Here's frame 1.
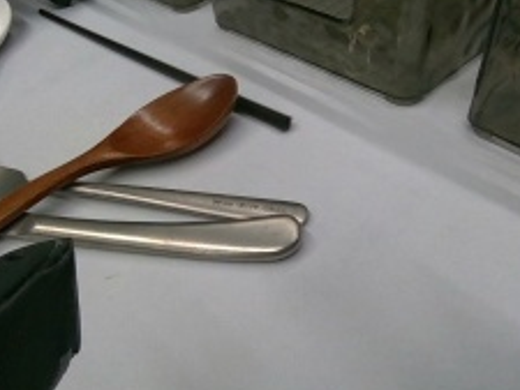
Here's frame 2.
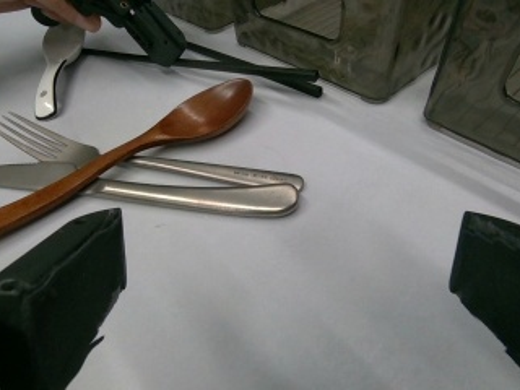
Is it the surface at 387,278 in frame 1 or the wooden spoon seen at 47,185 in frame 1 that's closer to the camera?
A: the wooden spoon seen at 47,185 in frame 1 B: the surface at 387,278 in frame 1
B
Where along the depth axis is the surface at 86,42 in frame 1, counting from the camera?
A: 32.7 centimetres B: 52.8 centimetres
A
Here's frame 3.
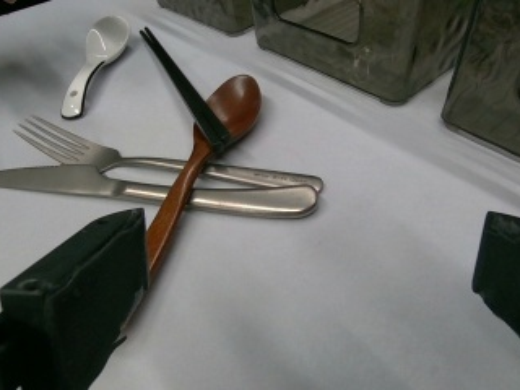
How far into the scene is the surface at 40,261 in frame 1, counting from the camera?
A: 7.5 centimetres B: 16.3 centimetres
A
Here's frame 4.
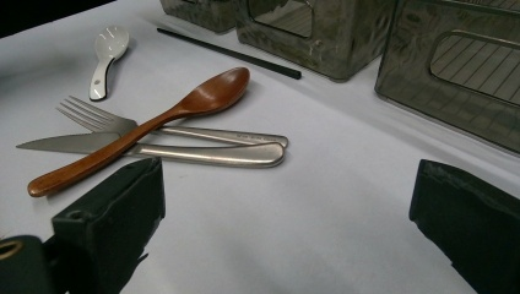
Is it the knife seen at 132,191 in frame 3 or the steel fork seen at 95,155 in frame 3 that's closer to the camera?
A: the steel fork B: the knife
B
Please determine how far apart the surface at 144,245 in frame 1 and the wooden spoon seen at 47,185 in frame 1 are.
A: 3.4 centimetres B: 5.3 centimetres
B
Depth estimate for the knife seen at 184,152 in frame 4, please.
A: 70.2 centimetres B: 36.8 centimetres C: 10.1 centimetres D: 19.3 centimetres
D
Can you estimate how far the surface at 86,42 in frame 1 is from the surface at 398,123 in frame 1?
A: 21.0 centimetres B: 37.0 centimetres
A
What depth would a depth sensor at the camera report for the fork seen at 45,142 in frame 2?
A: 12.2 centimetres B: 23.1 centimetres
B
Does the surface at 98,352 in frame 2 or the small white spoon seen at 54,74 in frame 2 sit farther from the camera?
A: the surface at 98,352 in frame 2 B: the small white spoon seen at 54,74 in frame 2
B
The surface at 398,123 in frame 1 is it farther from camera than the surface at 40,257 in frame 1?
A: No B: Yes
B
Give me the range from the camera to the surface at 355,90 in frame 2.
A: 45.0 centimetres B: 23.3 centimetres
B
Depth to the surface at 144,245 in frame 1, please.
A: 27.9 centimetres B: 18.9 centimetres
B
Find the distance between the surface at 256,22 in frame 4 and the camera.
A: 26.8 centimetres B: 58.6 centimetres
A
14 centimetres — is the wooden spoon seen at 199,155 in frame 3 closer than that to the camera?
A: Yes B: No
B
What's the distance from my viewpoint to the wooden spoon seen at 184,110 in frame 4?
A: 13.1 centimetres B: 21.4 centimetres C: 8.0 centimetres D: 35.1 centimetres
B
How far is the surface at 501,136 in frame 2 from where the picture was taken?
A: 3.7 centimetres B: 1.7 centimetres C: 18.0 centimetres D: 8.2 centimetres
C
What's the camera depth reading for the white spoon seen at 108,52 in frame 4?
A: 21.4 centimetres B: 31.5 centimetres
B
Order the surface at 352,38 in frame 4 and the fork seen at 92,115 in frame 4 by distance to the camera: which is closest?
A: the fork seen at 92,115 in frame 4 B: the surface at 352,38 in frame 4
B
